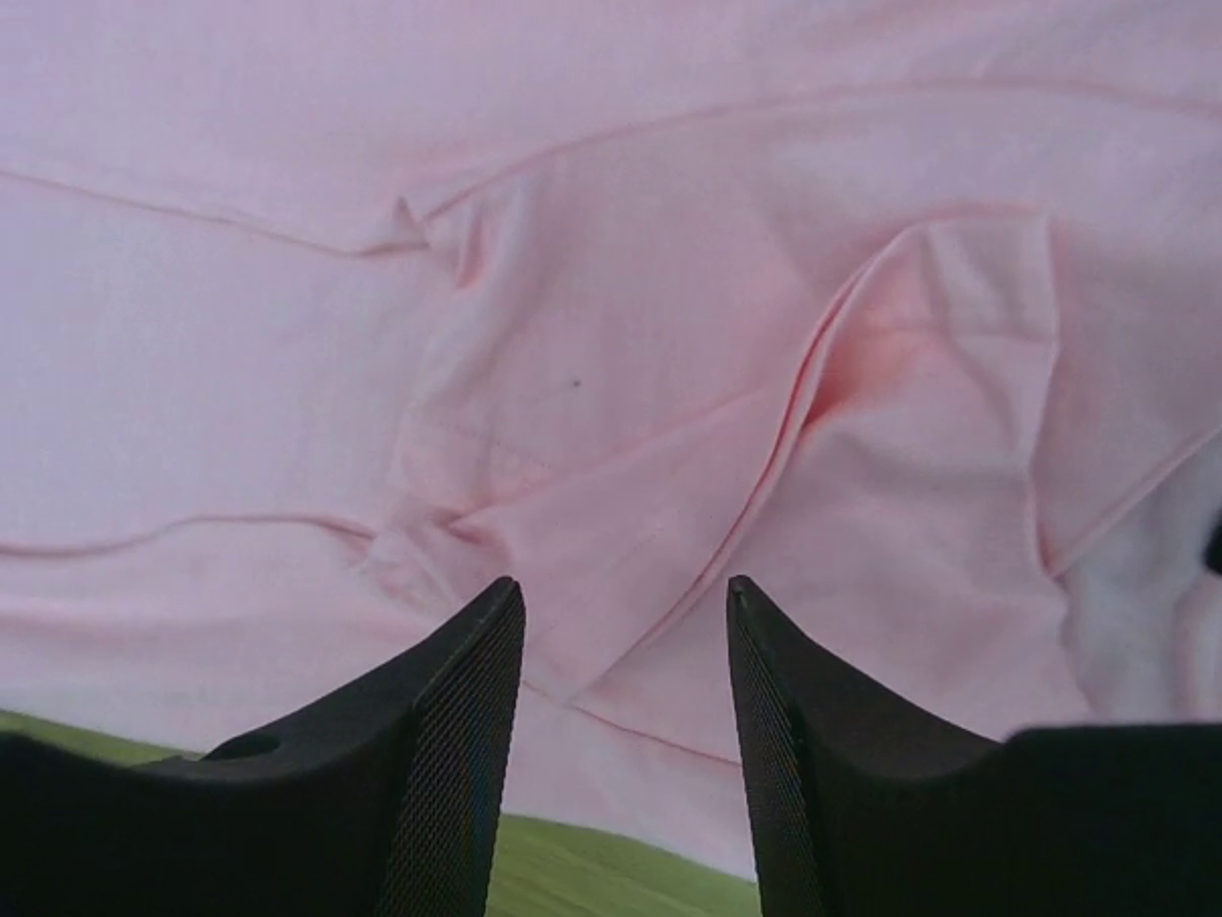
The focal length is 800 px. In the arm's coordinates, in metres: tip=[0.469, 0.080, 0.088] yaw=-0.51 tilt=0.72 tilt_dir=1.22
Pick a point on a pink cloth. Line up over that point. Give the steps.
Pink cloth: pixel (879, 308)
Spot straight below the gripper: (665, 520)
Offset right in the image ≈ 0.052 m
Offset up in the image ≈ 0.055 m
Image right, in the arm's axes = (cos(yaw), sin(yaw)) = (cos(-0.51), sin(-0.51)) = (0.873, -0.488)
Image up, in the arm's axes = (-sin(yaw), cos(yaw)) = (0.488, 0.873)
Move = offset right × image right + offset up × image up = 0.052 × (0.873, -0.488) + 0.055 × (0.488, 0.873) = (0.072, 0.023) m
Goal = tip + move = (0.469, 0.080) + (0.072, 0.023) = (0.541, 0.103) m
Distance to move = √(0.072² + 0.023²) = 0.076 m
Lined up already (within 0.02 m)? 0.076 ≥ 0.02, so no
